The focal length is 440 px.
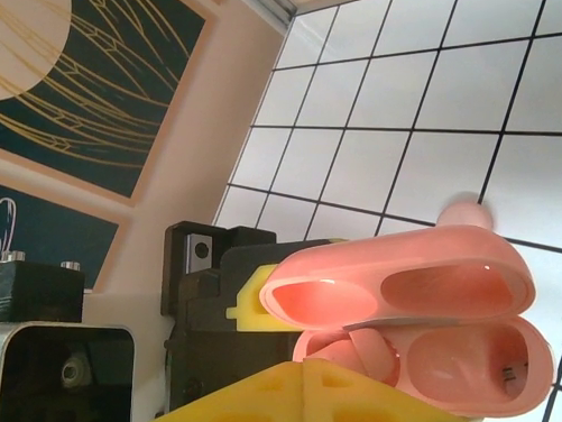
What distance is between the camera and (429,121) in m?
0.474

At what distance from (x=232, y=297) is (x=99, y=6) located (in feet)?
2.021

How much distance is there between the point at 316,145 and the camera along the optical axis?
59.0 cm

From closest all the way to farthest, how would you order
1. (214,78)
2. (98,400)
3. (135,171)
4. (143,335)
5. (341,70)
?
1. (98,400)
2. (143,335)
3. (341,70)
4. (135,171)
5. (214,78)

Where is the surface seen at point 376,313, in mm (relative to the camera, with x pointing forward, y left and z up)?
(101, -22, -24)

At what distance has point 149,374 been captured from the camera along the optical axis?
0.464ft

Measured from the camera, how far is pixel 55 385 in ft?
0.336

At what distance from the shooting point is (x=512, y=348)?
93 millimetres

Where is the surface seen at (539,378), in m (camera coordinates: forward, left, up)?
(0.086, -0.052, -0.034)

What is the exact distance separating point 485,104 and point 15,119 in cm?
56.0

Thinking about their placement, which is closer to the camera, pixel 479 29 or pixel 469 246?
pixel 469 246

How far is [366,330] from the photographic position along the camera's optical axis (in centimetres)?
10.4

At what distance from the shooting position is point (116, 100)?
64.8cm

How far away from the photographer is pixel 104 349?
4.62 inches

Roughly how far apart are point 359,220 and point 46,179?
0.424 meters

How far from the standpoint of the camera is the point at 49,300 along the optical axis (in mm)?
118

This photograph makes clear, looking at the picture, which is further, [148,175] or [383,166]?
[148,175]

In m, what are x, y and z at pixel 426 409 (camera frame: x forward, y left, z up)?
(0.067, -0.023, -0.031)

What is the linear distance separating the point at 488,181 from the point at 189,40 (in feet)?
1.666

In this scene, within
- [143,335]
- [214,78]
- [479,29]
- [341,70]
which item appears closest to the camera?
[143,335]

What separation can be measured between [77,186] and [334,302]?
60.7cm

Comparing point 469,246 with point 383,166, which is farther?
point 383,166

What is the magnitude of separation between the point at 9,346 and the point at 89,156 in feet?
1.946
